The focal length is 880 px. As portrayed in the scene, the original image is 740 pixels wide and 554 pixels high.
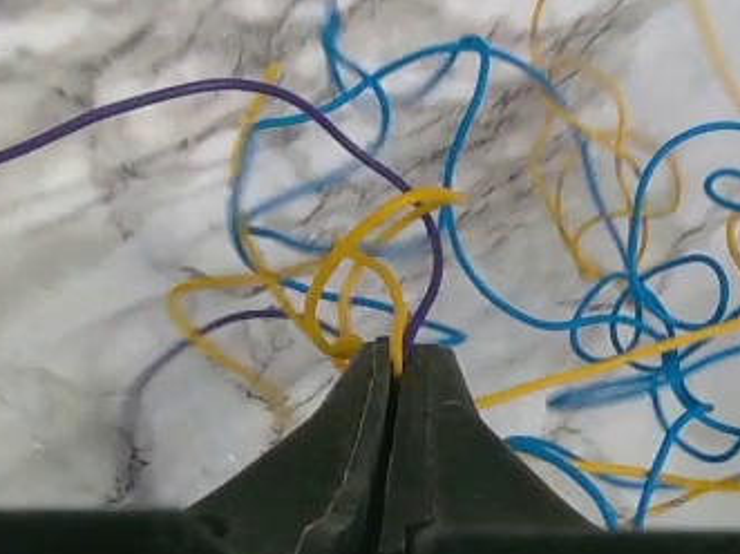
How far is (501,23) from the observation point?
25.6 centimetres

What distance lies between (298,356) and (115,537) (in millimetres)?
197

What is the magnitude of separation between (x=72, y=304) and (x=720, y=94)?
0.715 ft

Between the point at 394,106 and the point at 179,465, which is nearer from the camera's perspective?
the point at 179,465

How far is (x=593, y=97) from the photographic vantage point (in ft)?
0.884

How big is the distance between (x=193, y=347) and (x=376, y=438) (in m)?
0.128

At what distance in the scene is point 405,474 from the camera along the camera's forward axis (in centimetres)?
8.9

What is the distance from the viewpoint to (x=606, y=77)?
27.1 centimetres

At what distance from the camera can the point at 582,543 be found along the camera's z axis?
33mm

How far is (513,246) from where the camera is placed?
0.845ft

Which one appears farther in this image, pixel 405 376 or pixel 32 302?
pixel 32 302

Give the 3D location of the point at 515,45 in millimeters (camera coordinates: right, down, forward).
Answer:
(44, -69, 258)

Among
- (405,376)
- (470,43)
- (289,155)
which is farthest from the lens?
(470,43)

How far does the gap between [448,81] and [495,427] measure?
101 mm

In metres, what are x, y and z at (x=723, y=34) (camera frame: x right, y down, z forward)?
(0.122, -0.084, 0.292)

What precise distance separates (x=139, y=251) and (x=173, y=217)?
0.011 meters

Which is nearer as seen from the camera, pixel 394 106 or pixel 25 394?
pixel 25 394

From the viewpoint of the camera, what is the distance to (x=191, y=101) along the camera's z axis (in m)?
0.220

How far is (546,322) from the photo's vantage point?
0.263 metres

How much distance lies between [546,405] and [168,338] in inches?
4.49

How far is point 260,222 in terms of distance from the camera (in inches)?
8.94

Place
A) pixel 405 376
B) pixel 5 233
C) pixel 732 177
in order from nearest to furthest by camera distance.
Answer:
pixel 405 376
pixel 5 233
pixel 732 177

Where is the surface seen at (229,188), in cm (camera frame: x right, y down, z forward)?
(-3.5, -2.2, 22.4)
